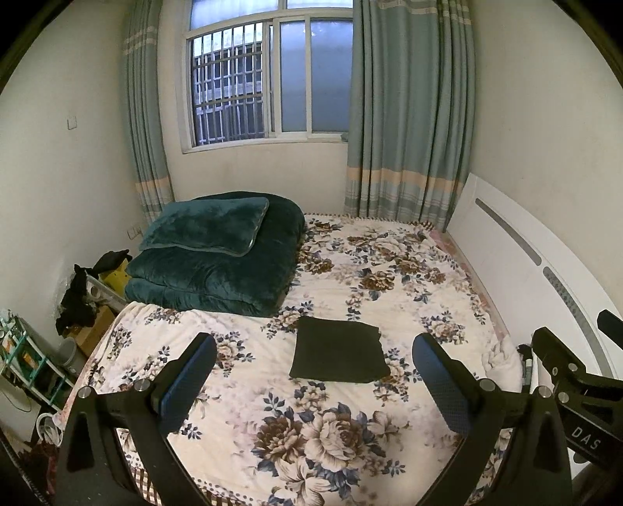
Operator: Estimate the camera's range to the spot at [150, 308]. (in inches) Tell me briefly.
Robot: Maybe 36.6 in.
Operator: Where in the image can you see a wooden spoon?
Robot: I can't tell, because I don't see any wooden spoon.
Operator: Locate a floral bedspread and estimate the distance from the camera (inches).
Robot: [397, 273], 43.5 in
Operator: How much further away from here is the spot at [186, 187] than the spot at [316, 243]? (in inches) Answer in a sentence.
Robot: The spot at [186, 187] is 21.1 in farther back.
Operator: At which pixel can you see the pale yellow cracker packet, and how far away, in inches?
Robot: No pale yellow cracker packet in view, so I can't say.
